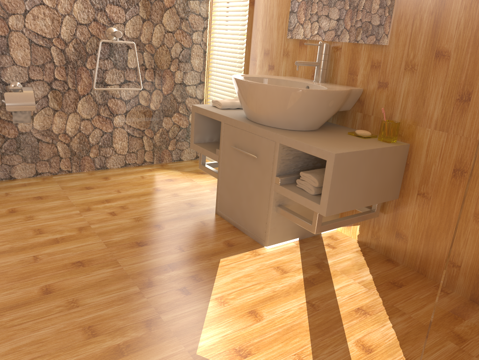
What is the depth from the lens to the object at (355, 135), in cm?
197.1
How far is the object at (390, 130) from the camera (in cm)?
188.3
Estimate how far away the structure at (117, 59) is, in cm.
269.1
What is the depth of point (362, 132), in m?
1.958
